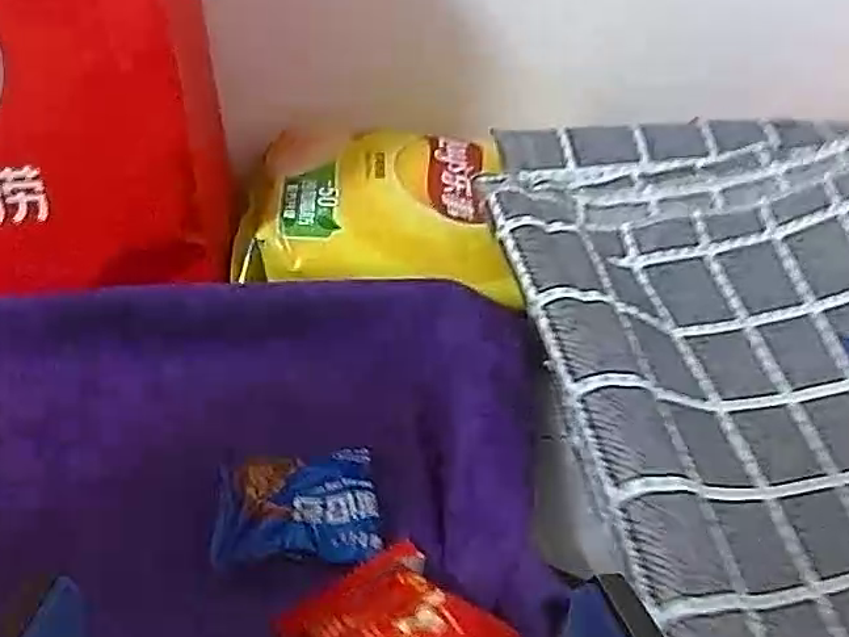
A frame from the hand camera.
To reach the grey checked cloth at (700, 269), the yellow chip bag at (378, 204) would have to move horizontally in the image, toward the right.
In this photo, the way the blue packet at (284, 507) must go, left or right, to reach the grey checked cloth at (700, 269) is right.
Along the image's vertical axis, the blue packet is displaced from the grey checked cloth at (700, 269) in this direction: down.
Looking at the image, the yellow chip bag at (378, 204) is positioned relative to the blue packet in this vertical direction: up.
